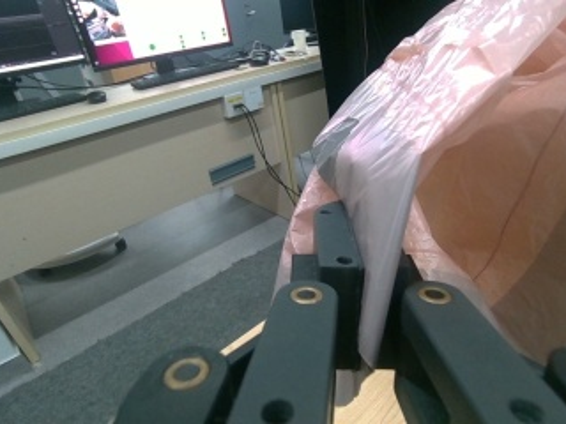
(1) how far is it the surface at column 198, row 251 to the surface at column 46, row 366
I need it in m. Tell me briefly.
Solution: The distance is about 0.70 m.
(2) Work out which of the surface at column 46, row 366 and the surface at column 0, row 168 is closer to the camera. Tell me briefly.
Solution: The surface at column 0, row 168 is closer to the camera.
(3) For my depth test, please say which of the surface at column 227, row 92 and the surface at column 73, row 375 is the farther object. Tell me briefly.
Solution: The farther one is the surface at column 227, row 92.
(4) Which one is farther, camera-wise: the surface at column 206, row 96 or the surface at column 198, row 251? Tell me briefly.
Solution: The surface at column 198, row 251 is the more distant one.
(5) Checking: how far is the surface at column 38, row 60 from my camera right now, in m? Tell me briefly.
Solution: I'd say 1.40 m.
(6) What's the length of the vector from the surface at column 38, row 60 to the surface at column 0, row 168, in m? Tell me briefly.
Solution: ~0.51 m
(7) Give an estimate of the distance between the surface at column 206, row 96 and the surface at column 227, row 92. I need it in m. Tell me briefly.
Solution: Just about 0.09 m.
